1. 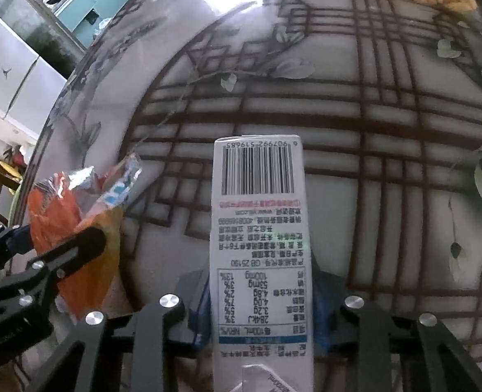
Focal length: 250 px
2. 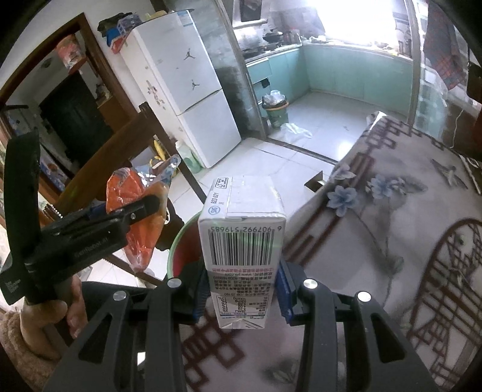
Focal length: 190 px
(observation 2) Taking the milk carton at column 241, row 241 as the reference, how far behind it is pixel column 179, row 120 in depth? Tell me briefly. Something like 124.0 centimeters.
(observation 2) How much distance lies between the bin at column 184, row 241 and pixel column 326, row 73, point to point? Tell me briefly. Straight line: 263.0 centimeters.
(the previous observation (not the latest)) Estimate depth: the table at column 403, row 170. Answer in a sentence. I'd say 13.3 centimeters.
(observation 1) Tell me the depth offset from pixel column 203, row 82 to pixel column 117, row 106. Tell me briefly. About 3.2 centimeters further away.
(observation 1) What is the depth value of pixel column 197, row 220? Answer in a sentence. Pixel column 197, row 220 sits about 16.5 centimeters away.
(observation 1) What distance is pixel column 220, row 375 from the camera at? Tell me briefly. Somewhere near 7.8 centimeters.
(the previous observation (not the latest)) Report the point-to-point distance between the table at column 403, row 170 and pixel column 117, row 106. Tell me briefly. Approximately 26.8 centimeters.
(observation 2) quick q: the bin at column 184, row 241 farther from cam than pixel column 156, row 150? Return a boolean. False
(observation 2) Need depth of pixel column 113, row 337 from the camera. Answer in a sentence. Pixel column 113, row 337 sits about 4.0 centimeters away.
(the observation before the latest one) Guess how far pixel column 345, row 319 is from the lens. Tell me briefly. Close to 7.1 centimeters.
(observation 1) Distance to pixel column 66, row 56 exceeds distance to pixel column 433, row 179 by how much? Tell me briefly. About 113.7 centimeters.
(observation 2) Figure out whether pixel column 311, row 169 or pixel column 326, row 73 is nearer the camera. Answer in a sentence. Pixel column 311, row 169 sits closer.
